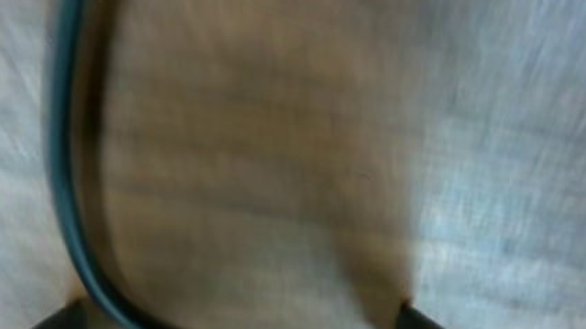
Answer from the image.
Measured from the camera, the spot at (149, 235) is 7.8 centimeters away.
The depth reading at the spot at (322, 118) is 6.8 centimeters.
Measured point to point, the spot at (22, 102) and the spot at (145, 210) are 2.6 centimeters apart.
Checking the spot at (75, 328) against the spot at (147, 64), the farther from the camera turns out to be the spot at (75, 328).
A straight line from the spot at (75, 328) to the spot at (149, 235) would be 2.7 centimeters long.
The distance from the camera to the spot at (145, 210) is 7.4 centimeters.
